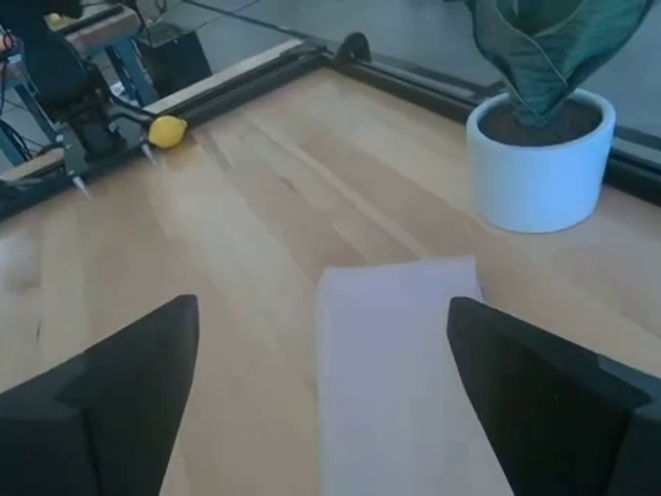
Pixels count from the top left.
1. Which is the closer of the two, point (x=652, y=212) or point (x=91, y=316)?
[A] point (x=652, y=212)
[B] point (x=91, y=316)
A
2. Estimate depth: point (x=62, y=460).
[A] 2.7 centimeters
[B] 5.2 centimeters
B
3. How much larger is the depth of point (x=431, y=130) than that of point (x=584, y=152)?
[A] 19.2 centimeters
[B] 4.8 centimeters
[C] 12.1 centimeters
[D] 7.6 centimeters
A
